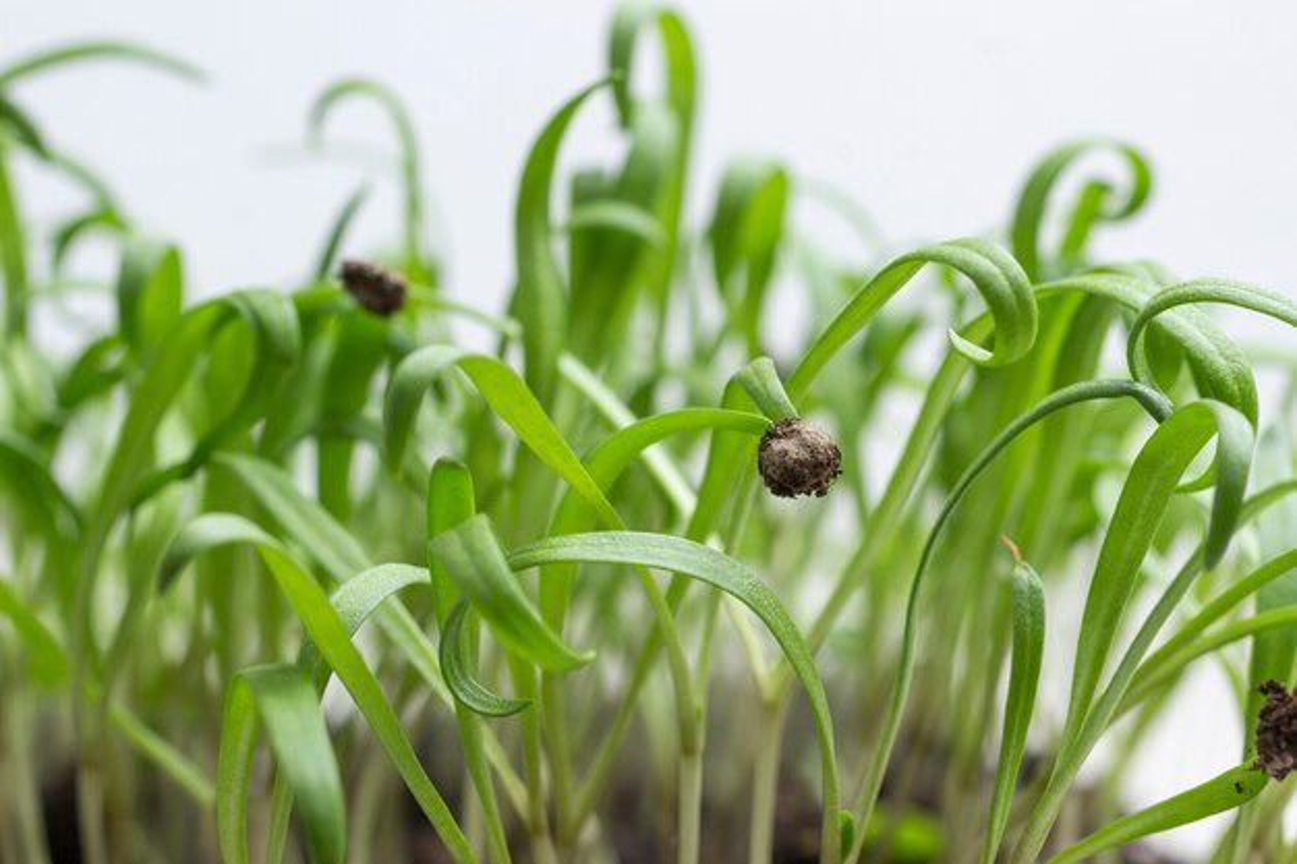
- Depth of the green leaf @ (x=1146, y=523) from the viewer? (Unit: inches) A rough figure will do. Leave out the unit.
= 4
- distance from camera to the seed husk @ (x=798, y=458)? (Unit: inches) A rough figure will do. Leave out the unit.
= 4
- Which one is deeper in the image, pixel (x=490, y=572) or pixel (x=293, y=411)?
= pixel (x=293, y=411)
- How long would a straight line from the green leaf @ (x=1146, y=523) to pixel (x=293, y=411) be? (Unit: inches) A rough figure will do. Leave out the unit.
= 2
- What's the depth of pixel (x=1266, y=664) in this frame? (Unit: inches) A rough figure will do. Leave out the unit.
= 5
